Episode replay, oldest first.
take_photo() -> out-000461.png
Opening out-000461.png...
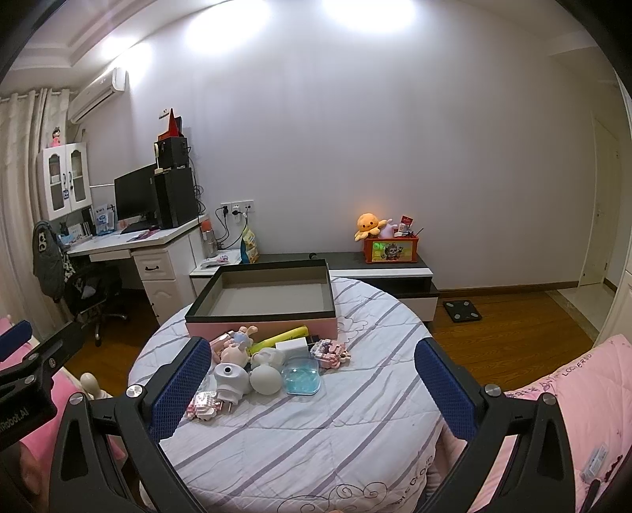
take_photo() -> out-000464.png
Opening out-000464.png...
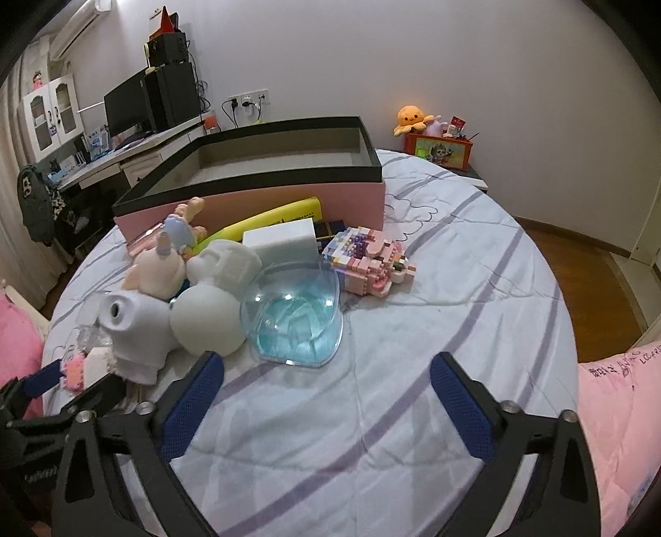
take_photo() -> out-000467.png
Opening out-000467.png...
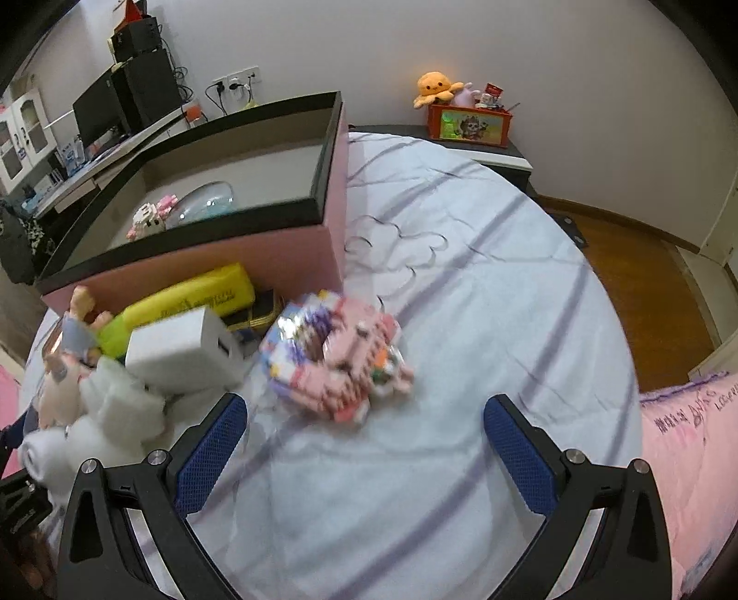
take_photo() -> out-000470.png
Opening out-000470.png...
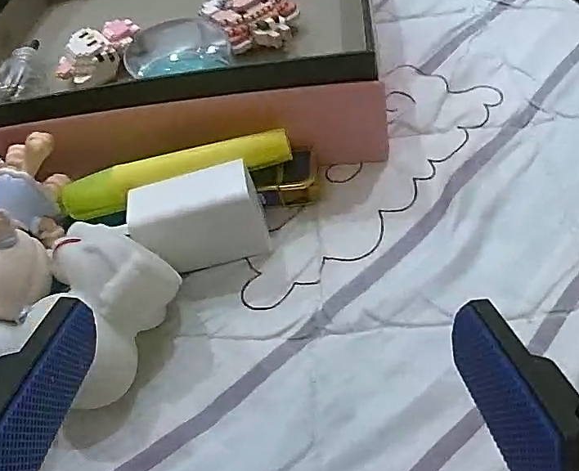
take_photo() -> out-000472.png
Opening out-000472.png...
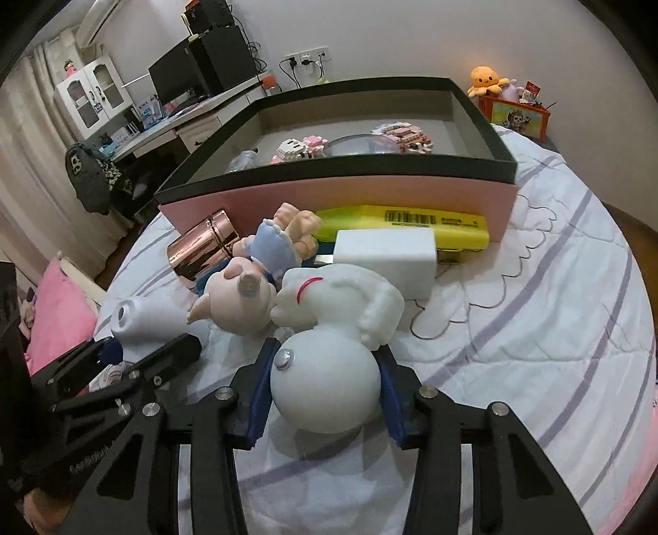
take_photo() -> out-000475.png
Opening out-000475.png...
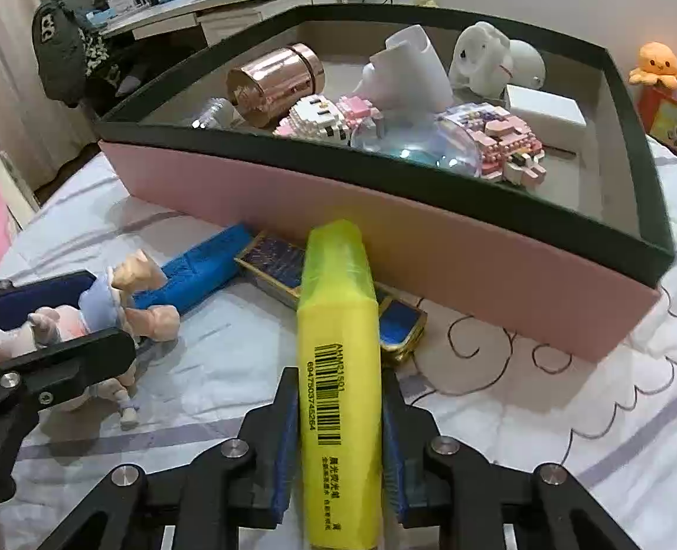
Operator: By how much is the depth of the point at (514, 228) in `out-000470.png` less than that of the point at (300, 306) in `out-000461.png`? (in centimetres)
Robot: 32.5 cm
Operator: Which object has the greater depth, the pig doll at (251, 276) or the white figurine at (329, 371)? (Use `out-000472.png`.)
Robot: The pig doll
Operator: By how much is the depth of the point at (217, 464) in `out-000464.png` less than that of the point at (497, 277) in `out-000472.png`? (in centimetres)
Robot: 3.0 cm
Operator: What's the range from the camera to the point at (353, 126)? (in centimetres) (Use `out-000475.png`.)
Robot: 17.7 cm
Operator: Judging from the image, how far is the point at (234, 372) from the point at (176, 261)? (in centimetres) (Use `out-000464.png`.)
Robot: 7.9 cm
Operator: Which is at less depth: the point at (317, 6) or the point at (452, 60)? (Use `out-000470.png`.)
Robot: The point at (452, 60)
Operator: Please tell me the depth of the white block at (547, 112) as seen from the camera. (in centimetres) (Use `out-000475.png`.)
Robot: 16.9 cm
